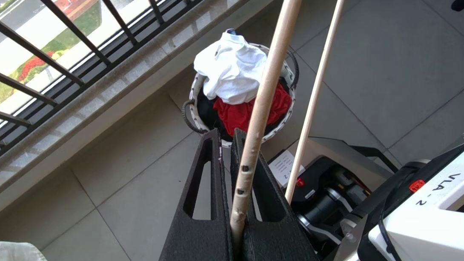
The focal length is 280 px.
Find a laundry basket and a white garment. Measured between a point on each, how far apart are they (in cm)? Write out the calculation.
Laundry basket: at (290, 76), depth: about 94.1 cm
White garment: at (232, 60), depth: about 88.0 cm
Gap across the image: about 20.9 cm
Depth gap = 94.1 - 88.0 = 6.1 cm
Total distance = sqrt(gap across the image^2 + depth gap^2) = sqrt(20.9^2 + 6.1^2) = 21.8 cm
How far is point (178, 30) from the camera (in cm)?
107.6
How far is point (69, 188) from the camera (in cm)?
131.7
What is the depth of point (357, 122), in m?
1.22
